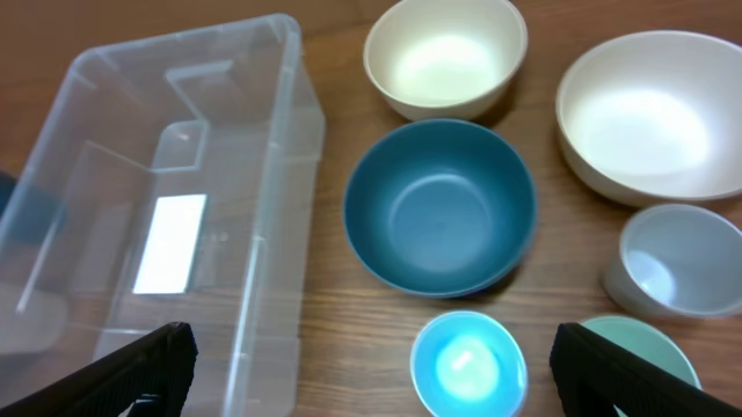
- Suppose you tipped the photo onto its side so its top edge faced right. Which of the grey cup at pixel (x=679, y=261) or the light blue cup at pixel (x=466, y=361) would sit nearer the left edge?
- The light blue cup
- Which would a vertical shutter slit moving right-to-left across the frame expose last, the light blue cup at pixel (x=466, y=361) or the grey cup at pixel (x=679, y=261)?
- The light blue cup
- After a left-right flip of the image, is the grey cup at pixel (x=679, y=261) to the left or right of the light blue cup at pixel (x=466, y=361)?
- Left
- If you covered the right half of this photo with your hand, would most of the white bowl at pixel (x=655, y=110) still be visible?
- No
